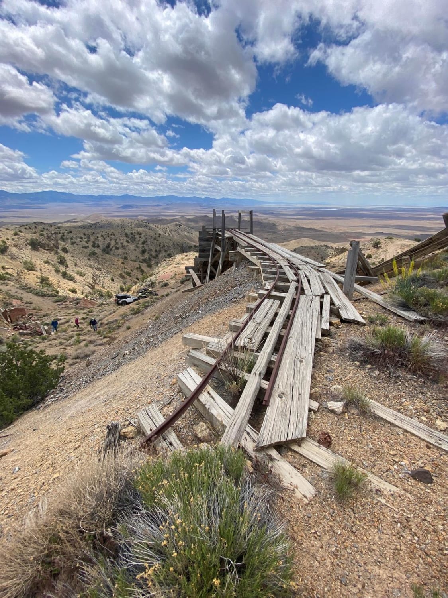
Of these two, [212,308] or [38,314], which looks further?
[38,314]

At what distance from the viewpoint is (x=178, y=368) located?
4.83 meters

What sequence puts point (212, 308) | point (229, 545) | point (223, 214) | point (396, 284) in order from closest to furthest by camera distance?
point (229, 545) → point (396, 284) → point (212, 308) → point (223, 214)

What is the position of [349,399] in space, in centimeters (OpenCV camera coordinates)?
(141, 113, 326)

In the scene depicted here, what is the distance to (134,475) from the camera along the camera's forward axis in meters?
2.25

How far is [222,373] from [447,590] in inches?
103

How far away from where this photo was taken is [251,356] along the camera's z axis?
3.97 meters

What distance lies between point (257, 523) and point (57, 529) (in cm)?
127

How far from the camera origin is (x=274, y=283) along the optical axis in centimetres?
796

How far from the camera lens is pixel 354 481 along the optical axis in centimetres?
229

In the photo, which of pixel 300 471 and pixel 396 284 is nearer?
pixel 300 471

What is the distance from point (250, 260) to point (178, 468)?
11.0m

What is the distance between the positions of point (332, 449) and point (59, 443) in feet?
11.0

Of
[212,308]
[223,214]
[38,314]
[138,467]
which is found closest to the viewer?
[138,467]

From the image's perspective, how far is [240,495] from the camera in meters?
1.93

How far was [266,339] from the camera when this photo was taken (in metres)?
4.71

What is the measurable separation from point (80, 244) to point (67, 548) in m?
58.0

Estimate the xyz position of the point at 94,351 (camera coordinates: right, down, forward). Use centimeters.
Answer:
(-623, 254, 1395)

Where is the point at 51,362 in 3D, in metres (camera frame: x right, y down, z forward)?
(-7.19, 2.65, 12.10)

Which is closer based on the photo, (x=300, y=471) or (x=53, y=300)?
(x=300, y=471)

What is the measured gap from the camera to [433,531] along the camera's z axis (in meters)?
1.99

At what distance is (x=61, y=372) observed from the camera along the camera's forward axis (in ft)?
34.7

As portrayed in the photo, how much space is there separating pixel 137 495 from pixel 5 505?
1706 millimetres
